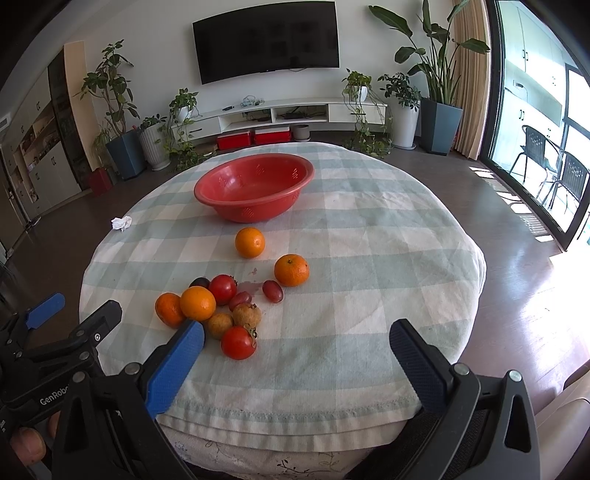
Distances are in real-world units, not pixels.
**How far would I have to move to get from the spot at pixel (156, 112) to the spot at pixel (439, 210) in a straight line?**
approx 108.6 inches

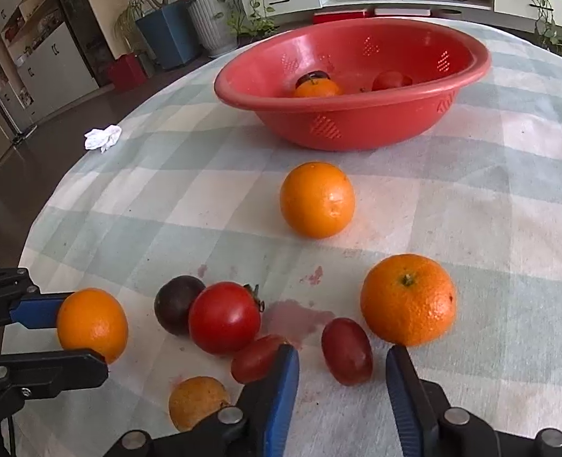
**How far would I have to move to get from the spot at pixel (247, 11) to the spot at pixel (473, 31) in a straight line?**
approx 75.8 inches

